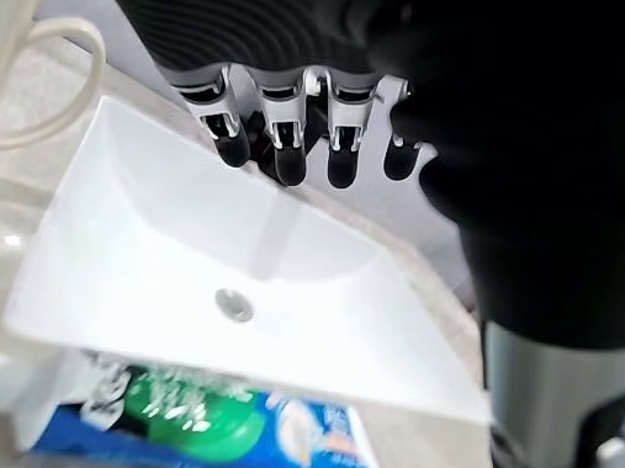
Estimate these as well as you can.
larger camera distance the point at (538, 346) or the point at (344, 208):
The point at (344, 208)
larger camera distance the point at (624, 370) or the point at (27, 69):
The point at (27, 69)
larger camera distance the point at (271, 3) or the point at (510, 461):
The point at (510, 461)
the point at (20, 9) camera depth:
18.7 cm
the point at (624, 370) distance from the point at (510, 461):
4.2 cm
